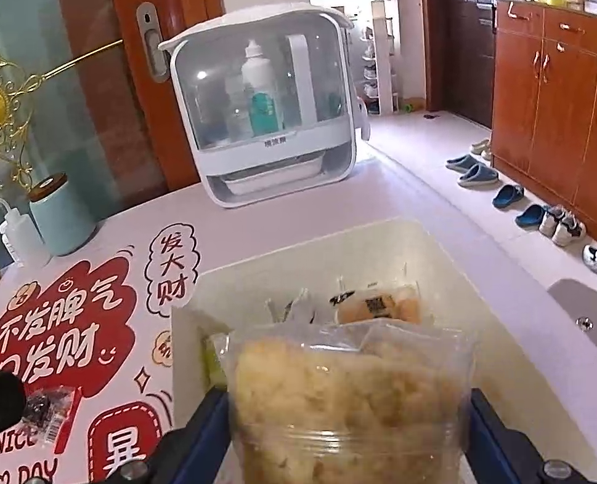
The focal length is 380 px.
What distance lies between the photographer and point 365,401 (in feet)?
0.313

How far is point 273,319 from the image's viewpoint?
15.00 inches

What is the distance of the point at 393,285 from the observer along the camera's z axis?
15.18 inches

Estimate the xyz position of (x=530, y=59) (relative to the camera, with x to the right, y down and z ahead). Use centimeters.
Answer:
(109.8, -96.0, 145.5)

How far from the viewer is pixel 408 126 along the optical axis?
9.112ft

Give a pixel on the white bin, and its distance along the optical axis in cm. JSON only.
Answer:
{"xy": [507, 360], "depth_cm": 22.9}

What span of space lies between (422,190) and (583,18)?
1.434 meters

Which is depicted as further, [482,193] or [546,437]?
[482,193]

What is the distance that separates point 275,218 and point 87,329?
0.317 m

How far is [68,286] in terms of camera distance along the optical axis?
1.770 ft

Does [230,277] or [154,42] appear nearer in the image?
[230,277]

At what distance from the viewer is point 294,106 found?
538 mm

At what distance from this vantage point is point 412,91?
3050 mm

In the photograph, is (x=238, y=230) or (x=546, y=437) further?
(x=238, y=230)

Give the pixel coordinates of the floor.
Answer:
(499,231)

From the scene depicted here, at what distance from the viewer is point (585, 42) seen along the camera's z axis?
109.7 centimetres

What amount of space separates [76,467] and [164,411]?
122mm

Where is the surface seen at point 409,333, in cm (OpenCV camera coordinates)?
(3.2, 2.6, 10.4)

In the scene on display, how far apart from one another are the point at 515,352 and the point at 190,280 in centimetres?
39.3
